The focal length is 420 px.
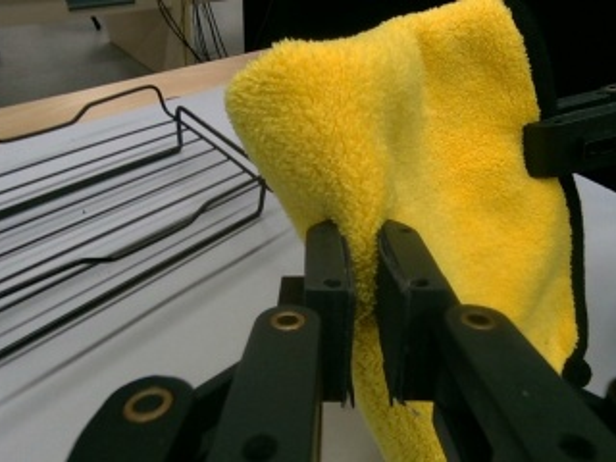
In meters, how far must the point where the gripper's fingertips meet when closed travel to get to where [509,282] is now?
0.084

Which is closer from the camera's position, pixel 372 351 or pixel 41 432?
pixel 372 351

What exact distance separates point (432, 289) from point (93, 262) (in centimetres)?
26.3

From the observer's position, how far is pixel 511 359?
0.050 metres

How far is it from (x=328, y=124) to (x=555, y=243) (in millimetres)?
131

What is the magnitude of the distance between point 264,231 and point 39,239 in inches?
5.95

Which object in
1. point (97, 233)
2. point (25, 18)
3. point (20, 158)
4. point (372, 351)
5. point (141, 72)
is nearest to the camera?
point (372, 351)

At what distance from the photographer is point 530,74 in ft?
0.521

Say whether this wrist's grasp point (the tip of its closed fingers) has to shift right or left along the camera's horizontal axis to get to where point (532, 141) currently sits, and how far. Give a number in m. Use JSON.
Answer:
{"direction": "right", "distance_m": 0.077}

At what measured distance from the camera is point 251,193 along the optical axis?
345 millimetres

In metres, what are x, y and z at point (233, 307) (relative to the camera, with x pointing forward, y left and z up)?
(0.264, 0.047, -0.048)

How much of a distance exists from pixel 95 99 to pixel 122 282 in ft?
0.905

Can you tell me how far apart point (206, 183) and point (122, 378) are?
6.74 inches

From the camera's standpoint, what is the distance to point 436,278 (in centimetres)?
6.8

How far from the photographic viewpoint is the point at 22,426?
20.1 centimetres

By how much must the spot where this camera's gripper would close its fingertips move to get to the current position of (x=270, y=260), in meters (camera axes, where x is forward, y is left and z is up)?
(0.182, 0.038, -0.013)

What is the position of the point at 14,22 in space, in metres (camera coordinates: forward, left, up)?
(1.168, 0.815, 0.580)

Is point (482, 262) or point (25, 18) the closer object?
point (482, 262)

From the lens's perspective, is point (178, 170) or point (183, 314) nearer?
point (183, 314)

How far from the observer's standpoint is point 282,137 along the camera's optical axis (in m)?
0.087

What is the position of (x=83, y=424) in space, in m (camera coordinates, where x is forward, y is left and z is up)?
(0.205, 0.110, -0.095)

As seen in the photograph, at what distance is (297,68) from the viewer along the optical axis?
8.5 centimetres

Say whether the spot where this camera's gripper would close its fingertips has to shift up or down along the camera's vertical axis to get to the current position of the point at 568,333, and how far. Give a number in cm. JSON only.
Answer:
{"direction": "down", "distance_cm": 3.8}

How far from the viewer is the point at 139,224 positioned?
0.998 feet

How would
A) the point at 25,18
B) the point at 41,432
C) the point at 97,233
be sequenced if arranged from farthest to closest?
the point at 25,18
the point at 97,233
the point at 41,432

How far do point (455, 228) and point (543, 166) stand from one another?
47 millimetres

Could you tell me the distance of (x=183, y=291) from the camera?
0.877ft
